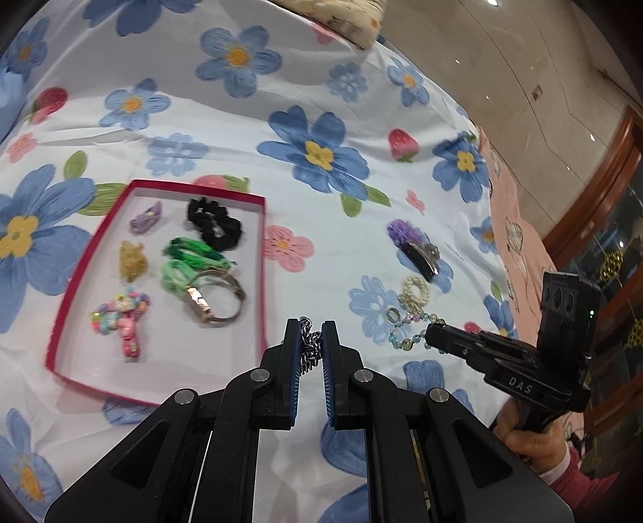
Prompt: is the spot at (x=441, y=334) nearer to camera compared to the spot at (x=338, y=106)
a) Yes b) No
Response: a)

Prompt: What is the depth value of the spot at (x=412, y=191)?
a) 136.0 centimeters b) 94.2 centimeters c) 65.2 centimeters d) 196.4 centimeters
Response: c)

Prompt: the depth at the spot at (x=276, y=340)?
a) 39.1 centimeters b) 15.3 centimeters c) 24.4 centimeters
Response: c)

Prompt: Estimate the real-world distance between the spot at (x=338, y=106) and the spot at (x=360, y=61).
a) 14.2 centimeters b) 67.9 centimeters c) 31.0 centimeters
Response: a)

